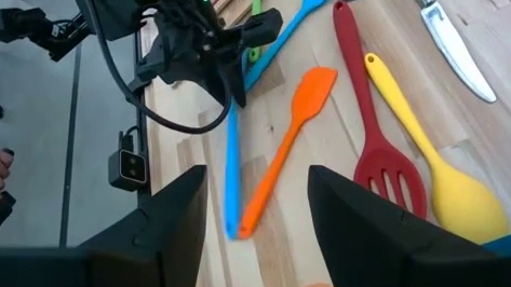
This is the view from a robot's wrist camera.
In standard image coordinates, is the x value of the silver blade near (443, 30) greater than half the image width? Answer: yes
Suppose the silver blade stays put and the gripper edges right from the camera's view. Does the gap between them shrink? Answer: yes
